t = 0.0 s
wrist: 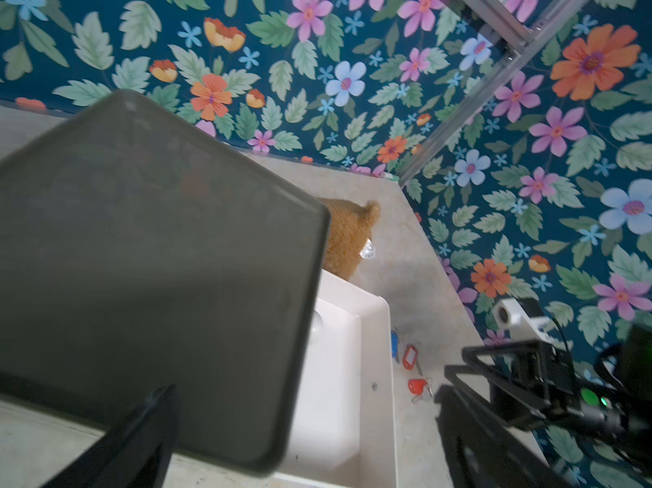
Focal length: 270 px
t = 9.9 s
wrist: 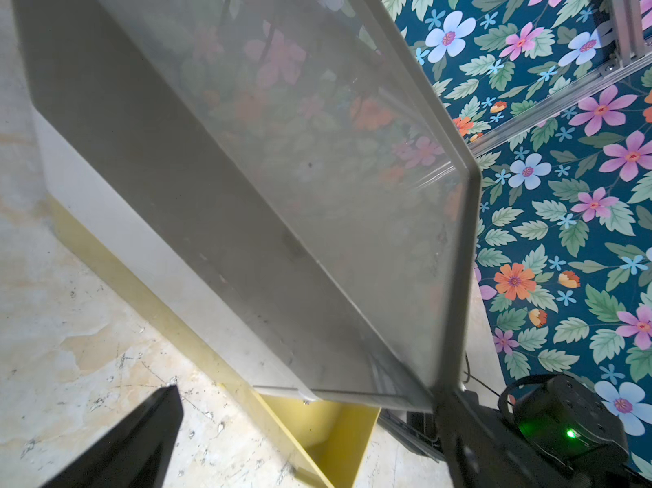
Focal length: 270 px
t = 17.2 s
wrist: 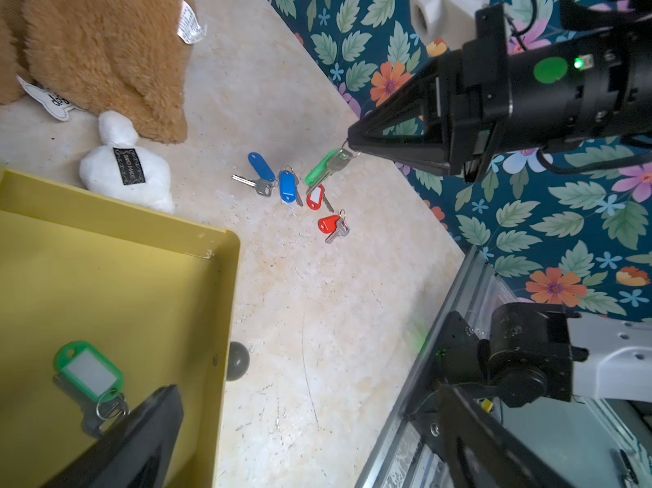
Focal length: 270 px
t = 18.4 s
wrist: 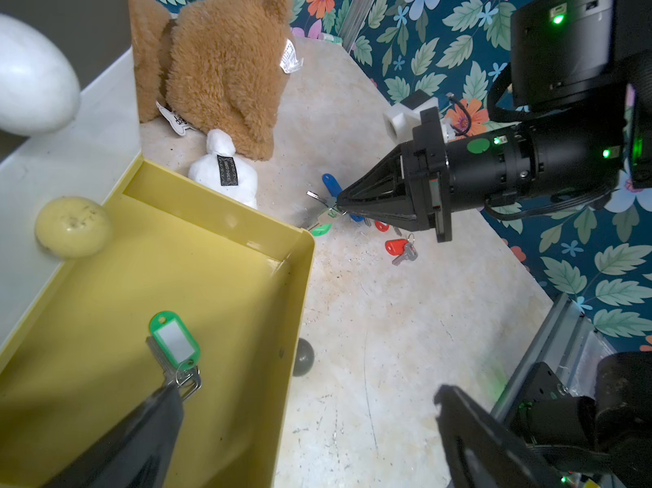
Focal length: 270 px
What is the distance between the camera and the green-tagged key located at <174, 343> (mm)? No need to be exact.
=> 206 millimeters or so.
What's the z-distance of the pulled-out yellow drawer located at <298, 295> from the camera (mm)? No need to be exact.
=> About 235 millimeters from the camera.
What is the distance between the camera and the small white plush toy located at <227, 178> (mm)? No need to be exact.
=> The small white plush toy located at <227, 178> sits about 270 millimeters away.
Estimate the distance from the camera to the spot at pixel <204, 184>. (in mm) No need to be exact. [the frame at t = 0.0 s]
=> I'd estimate 208 millimeters.
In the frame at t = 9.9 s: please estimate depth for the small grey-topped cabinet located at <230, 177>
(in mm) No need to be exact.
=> Estimated at 78 millimeters.
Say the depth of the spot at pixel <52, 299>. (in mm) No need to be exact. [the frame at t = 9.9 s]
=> 193 millimeters, roughly.
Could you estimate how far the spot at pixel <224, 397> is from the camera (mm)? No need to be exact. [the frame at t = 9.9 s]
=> 250 millimeters, roughly.
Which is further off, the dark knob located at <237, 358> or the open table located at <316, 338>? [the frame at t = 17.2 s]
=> Looks like the open table.
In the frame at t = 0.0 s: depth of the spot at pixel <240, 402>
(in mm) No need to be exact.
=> 147 millimeters.
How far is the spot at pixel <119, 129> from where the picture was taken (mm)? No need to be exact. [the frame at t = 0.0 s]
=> The camera is 191 millimeters from the spot at pixel <119, 129>.
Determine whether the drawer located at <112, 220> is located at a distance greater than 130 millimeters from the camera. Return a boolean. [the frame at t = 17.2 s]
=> True
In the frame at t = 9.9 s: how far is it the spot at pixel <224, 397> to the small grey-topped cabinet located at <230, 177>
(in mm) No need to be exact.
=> roughly 239 millimeters
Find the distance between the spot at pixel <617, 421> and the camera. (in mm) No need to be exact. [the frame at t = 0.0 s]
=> That's 287 millimeters.
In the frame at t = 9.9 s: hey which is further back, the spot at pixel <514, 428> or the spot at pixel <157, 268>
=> The spot at pixel <514, 428> lies farther out.
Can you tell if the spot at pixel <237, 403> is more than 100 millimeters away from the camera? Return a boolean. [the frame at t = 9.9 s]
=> True
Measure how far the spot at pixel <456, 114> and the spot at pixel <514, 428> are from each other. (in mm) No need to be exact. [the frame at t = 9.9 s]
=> roughly 672 millimeters
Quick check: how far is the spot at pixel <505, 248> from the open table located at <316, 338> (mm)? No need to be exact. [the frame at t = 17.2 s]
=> Roughly 501 millimeters in a straight line.
